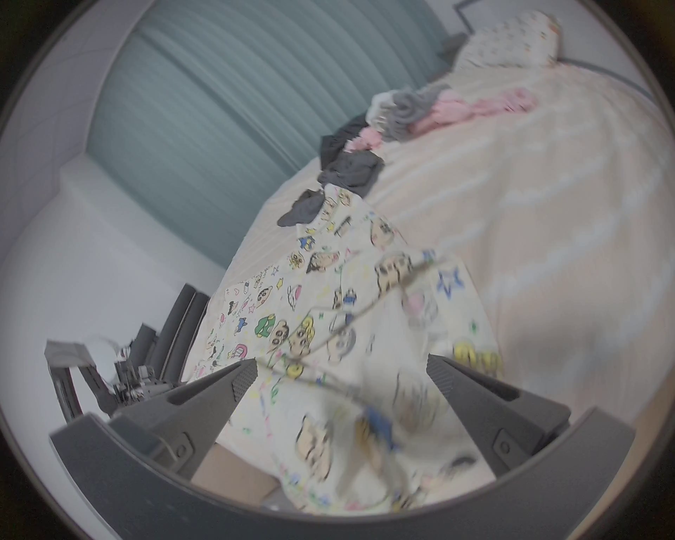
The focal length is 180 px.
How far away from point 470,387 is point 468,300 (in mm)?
79

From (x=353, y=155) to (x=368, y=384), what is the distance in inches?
15.32

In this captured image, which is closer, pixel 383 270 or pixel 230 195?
pixel 383 270

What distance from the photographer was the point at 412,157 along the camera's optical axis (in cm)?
29.6

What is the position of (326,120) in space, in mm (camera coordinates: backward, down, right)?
(-1156, -1155, -83)

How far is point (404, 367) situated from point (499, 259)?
0.114 meters

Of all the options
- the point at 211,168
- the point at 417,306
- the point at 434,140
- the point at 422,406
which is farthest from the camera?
the point at 211,168

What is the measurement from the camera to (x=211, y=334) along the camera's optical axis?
0.461 meters

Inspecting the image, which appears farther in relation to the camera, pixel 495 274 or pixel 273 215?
pixel 273 215

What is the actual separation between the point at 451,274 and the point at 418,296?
0.110ft

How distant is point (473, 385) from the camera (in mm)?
51

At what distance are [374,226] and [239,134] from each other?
65.52 inches

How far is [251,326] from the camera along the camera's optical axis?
324 mm

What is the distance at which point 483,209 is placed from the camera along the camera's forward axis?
0.152 metres

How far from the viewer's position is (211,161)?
130.2 centimetres

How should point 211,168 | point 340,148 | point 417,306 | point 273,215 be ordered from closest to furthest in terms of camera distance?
1. point 417,306
2. point 340,148
3. point 273,215
4. point 211,168

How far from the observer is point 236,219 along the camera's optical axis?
1765mm

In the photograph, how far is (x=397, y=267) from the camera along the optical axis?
155mm

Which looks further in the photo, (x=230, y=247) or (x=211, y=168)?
(x=230, y=247)

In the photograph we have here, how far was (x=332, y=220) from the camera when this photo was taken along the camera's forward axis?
1.144 feet

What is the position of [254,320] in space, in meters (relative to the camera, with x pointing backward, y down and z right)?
(-0.334, 0.099, -0.164)

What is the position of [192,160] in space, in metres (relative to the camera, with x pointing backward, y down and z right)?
(-1.252, -1.023, -1.349)

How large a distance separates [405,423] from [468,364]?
58mm
